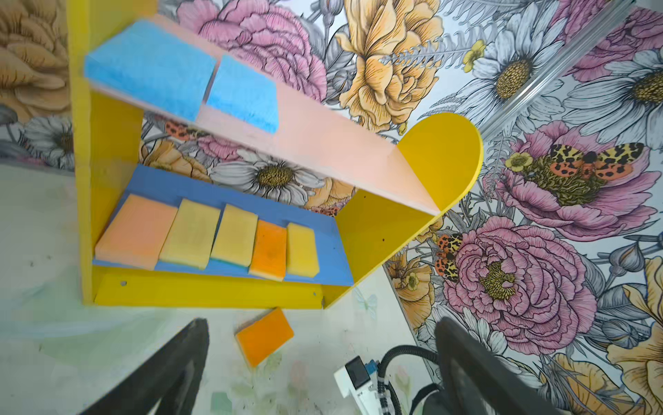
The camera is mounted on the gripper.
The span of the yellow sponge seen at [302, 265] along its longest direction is eleven centimetres.
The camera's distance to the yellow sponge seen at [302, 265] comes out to forty-nine centimetres.
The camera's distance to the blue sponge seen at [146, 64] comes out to twenty centimetres.
